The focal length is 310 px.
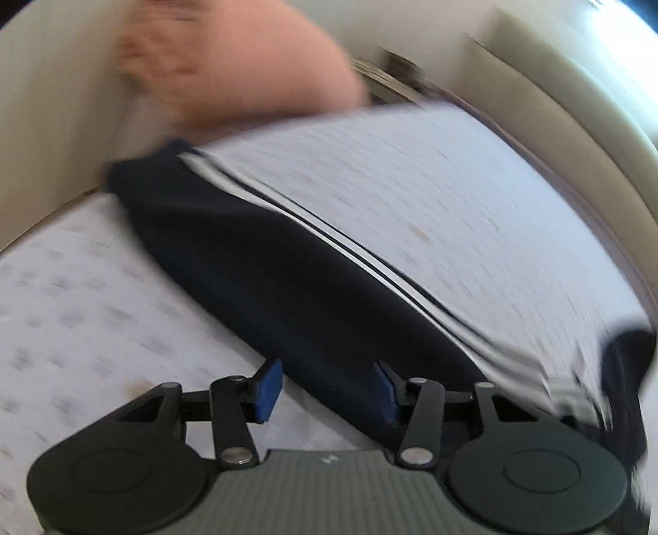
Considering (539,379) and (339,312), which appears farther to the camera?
(539,379)

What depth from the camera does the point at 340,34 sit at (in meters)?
1.071

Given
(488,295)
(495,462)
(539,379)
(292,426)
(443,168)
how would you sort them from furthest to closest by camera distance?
(443,168) > (488,295) > (539,379) > (292,426) > (495,462)

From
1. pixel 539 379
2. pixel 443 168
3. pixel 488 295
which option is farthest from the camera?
pixel 443 168

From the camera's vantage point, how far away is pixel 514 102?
3.433 feet

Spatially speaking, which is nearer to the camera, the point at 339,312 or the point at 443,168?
the point at 339,312

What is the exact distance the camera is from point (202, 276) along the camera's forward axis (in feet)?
0.659

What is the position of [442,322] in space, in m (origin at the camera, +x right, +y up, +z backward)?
(0.107, -0.033, -0.287)

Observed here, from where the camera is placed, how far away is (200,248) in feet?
0.684

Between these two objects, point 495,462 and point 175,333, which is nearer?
point 495,462

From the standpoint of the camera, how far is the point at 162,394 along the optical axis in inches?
3.29

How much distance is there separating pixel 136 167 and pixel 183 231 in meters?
0.092

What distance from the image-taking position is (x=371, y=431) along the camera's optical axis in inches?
7.66

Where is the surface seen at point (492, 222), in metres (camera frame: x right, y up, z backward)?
(0.280, 0.117, -0.485)

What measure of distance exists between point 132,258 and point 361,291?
17.7 centimetres

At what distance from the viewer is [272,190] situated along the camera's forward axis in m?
0.299

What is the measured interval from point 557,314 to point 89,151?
122.5 cm

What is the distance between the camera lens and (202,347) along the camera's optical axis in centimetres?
18.9

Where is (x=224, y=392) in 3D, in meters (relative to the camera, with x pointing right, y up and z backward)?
(-0.034, -0.032, -0.088)

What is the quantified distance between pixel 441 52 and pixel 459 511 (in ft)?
6.156

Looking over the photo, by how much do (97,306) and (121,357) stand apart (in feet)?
0.142

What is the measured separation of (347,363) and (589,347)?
1.760 feet

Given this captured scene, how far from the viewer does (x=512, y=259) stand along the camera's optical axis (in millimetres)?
444
